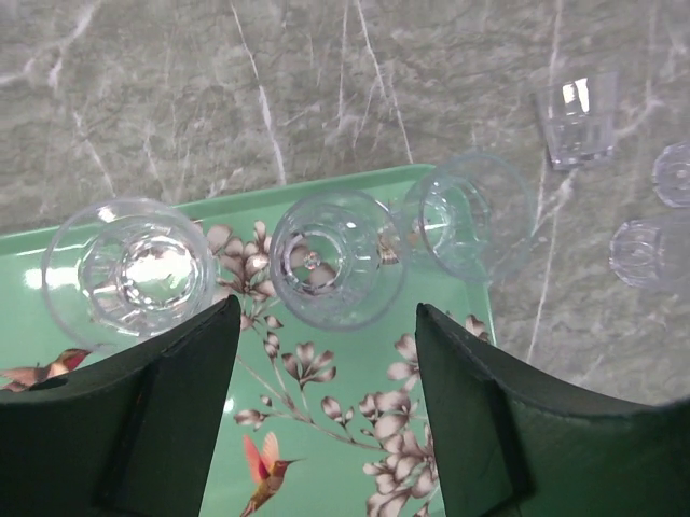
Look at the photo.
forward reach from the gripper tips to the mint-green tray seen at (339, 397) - 2.0 in.
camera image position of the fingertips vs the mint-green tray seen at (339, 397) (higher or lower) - Higher.
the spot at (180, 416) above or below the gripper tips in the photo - Below.
